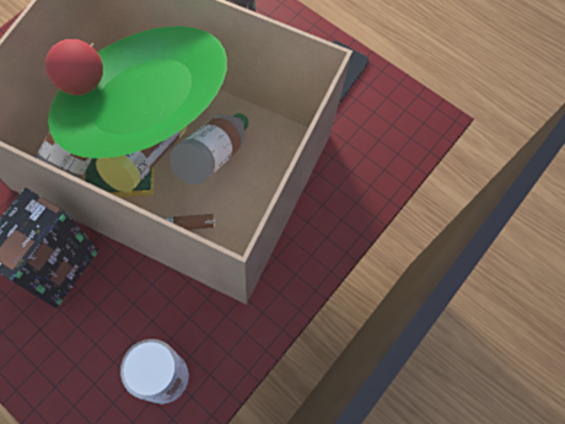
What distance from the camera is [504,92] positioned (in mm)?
1802

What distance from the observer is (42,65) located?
0.785 metres

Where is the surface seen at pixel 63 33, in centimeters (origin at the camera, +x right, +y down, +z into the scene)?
(-31.5, -25.5, 79.8)

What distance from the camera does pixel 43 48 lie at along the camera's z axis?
770 millimetres

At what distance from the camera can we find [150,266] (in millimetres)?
824

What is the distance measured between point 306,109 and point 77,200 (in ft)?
1.186

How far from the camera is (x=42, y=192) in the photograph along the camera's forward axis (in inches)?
30.20

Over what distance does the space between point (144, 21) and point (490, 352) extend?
1195 millimetres

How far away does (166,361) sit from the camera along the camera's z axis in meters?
0.662

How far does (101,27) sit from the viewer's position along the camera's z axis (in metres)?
0.885

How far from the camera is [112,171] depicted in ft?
2.536

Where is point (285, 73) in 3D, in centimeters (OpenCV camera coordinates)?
(0.3, -19.7, 80.4)

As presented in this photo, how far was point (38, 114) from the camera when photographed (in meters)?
0.829

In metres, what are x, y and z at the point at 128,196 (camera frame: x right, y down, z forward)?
(-0.232, -0.024, 0.851)
